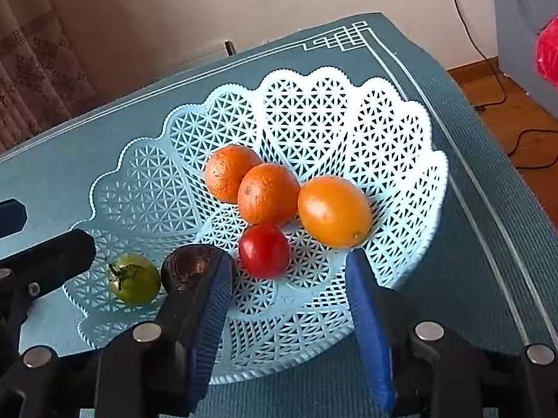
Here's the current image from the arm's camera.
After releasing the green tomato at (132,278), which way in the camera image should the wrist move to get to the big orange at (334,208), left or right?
Right
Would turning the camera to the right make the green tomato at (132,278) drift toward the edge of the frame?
Yes
